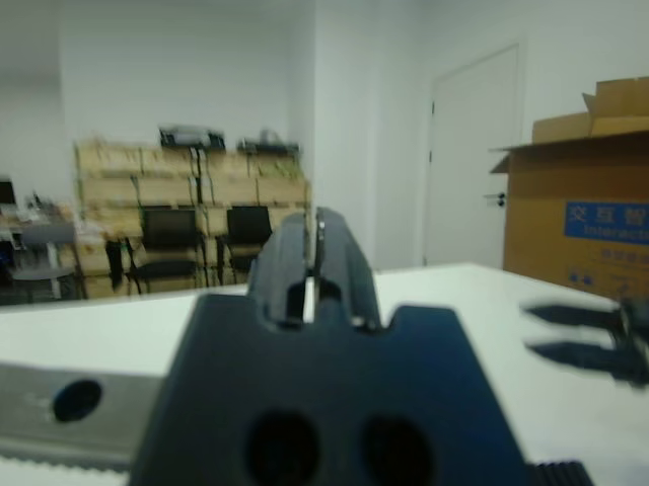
**Next: depth of the surface at (x=453, y=255) minus depth of the surface at (x=146, y=368). Give it in metres. Round it. Digits only.**
2.2

**For the surface at (x=201, y=191) and the surface at (x=576, y=142), how much farther from the camera is the first? Give it in metres. Round it. Digits only.**
1.0

**Tell me the distance from the camera to the surface at (x=494, y=157). Give it in metres. Round it. Digits only.**
2.2

**Find the distance between the surface at (x=443, y=222) and the camera. Give it in metres. Round it. Digits only.**
2.7

**What distance is the surface at (x=466, y=64) from the camera at? Give it in metres. Round it. Digits only.**
2.3

**Distance, the surface at (x=466, y=64) to the surface at (x=443, y=222)? Give it in metres. Round it. Digits only.**
1.3

